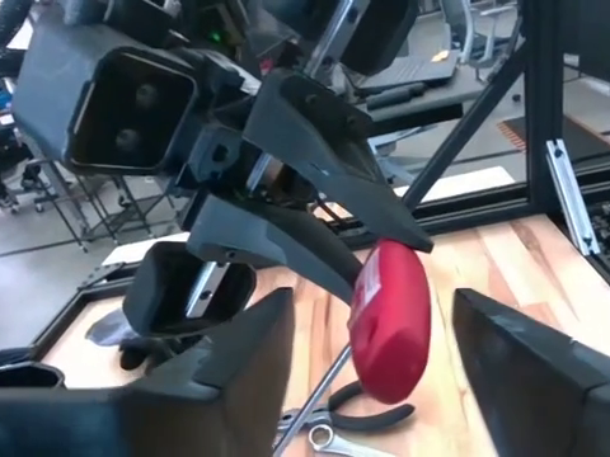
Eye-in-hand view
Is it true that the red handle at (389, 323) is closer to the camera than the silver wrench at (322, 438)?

yes

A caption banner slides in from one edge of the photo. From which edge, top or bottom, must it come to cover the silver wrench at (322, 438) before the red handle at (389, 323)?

bottom

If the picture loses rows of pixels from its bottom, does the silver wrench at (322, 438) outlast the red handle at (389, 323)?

no

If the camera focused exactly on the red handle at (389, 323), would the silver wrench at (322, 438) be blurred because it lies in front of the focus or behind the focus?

behind the focus

